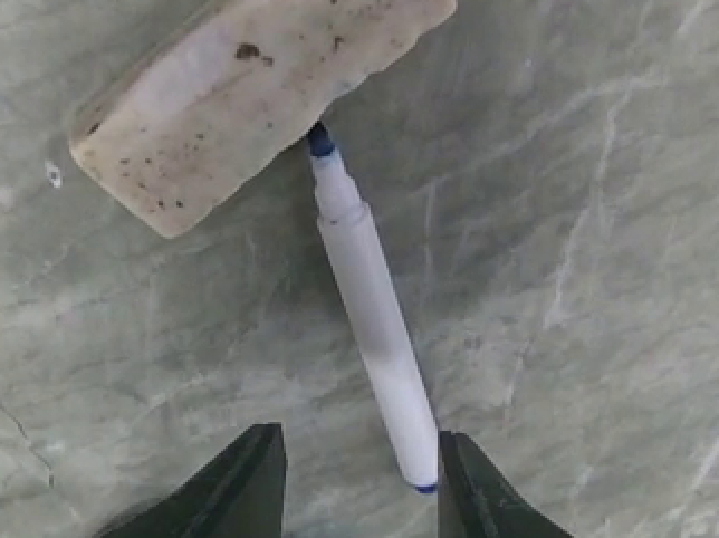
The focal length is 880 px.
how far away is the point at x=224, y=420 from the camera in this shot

6.7 in

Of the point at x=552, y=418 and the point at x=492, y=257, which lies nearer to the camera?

The point at x=492, y=257

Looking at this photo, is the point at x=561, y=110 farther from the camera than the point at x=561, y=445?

No

